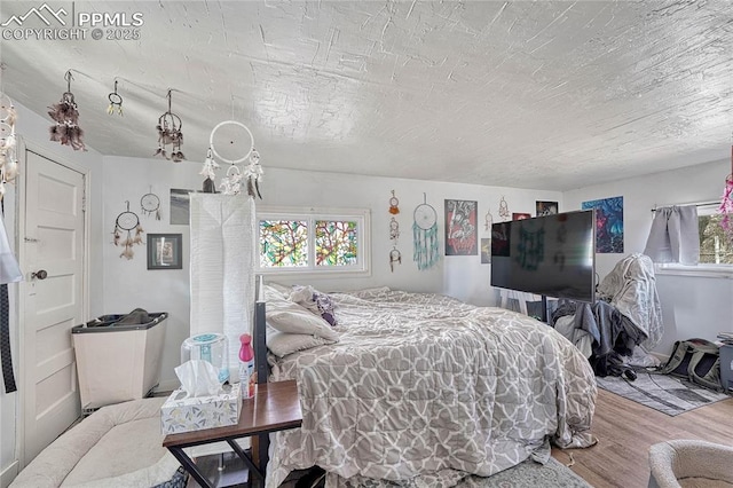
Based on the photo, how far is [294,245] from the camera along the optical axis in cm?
360

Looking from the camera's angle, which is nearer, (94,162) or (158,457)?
(158,457)

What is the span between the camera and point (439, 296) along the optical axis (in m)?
3.54

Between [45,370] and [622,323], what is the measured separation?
16.1 feet

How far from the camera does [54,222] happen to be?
2230 mm

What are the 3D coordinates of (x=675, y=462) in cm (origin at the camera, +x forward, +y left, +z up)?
(127, -127, -90)

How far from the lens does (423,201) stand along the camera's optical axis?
412 centimetres

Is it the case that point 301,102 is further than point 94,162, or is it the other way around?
point 94,162

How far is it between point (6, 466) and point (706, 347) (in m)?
5.59

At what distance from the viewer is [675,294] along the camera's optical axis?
3553mm

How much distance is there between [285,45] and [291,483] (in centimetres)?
225

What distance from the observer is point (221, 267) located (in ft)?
4.38

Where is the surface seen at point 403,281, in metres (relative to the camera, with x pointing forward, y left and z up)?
(3.99, -0.48, -0.48)

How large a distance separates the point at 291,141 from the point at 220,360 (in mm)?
1908

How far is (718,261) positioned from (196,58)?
499cm

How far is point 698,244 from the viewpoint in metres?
3.36

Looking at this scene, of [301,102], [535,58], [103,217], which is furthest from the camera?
[103,217]

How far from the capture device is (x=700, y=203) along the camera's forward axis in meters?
3.31

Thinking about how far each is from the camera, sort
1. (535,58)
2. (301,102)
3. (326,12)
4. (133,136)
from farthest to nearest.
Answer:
(133,136), (301,102), (535,58), (326,12)

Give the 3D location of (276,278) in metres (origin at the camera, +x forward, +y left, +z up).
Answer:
(3.48, 1.02, -0.40)

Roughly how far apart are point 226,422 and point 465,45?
1.74m

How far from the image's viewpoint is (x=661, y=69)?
5.15ft

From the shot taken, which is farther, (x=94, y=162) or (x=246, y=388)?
(x=94, y=162)
